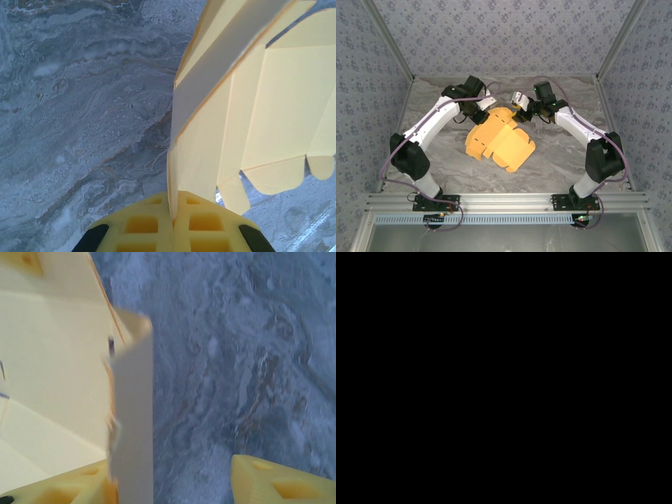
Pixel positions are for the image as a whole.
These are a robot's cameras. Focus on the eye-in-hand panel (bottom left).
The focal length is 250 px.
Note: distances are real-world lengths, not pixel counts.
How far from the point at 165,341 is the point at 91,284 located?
0.726ft

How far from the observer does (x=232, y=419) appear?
29.7cm

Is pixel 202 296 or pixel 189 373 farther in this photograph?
pixel 202 296

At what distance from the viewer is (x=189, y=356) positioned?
0.333 m

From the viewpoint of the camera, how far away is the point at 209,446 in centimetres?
28.0

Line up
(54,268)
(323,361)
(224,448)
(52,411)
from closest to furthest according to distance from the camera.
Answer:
1. (54,268)
2. (52,411)
3. (224,448)
4. (323,361)

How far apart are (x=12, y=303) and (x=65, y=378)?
0.067m

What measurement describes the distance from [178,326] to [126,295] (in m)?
0.094

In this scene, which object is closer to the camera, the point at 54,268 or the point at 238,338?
the point at 54,268

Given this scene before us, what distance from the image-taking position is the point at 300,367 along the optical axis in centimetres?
34.4

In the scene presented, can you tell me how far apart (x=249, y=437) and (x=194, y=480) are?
8.2 cm

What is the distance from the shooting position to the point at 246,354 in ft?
1.128

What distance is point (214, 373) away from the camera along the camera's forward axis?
324 mm

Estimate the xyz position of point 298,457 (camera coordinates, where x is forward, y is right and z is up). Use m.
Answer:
(0.283, 0.152, -0.092)

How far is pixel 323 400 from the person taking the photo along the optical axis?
322 mm

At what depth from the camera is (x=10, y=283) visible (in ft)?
0.542

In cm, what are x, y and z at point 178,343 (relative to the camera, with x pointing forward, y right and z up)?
(34.1, 1.5, 4.8)
